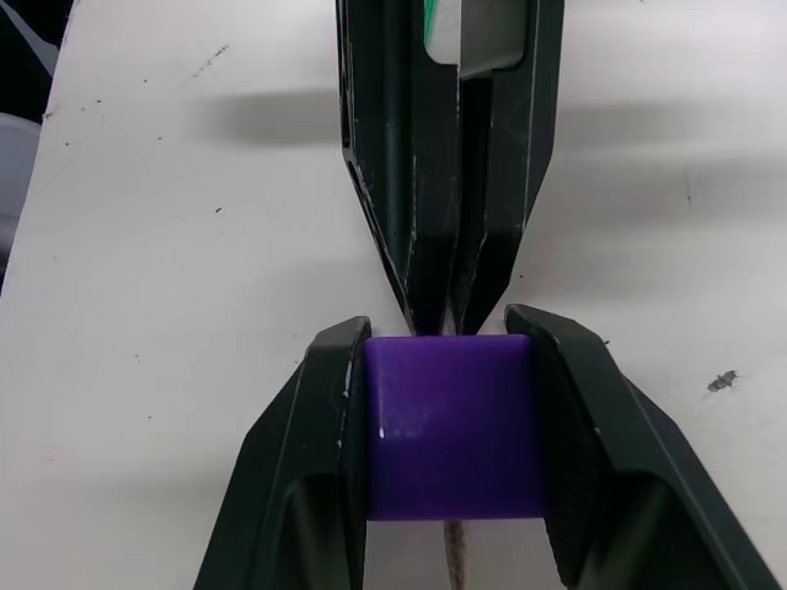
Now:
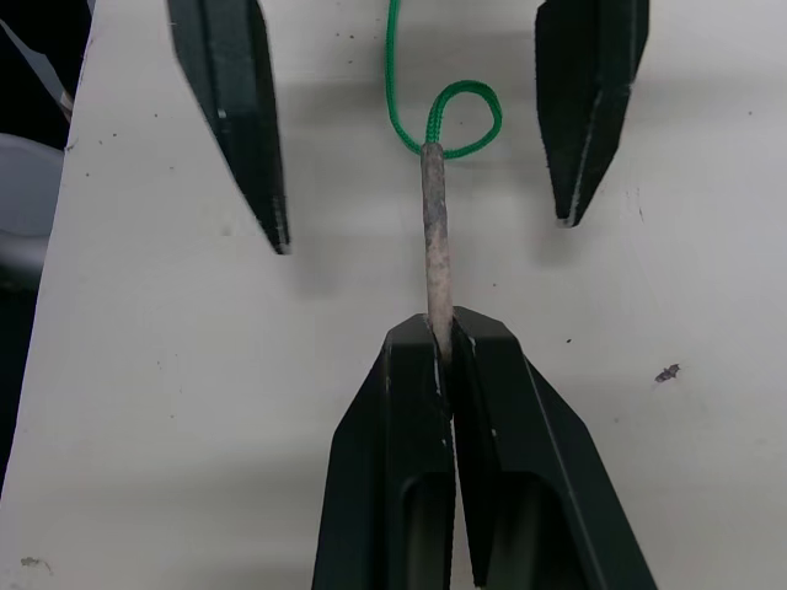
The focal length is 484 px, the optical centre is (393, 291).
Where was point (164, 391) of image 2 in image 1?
[142, 386]
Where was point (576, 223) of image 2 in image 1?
moved
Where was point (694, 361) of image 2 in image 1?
[752, 370]
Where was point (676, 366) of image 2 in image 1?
[733, 373]
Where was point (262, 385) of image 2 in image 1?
[253, 382]
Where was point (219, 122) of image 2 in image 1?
moved
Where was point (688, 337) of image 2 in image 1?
[745, 338]
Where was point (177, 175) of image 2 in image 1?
[167, 146]
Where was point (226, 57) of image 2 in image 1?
moved
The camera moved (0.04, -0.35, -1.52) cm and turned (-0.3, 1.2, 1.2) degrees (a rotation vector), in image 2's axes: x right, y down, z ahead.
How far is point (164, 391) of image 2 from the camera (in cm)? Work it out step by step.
Same point in image 1: (142, 386)
Lens distortion: small
Without the rotation = (142, 386) rotated by (0.3, -1.2, -1.2) degrees = (131, 390)
Parallax in x = 131 - 164 = -33 px
Pixels from centre = 131 - 393 = -262 px
Depth = (focal length * move right - pixels from centre * move ahead) / parallax = (484 * 0.04 - (-262) * (-1.52)) / (-33) = (19.36 - 398.24) / (-33) = -378.88 / (-33) = 11.5 cm
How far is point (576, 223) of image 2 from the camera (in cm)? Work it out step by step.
Same point in image 1: it moved, so can't triangulate
Estimated depth ≈ 10.4 cm
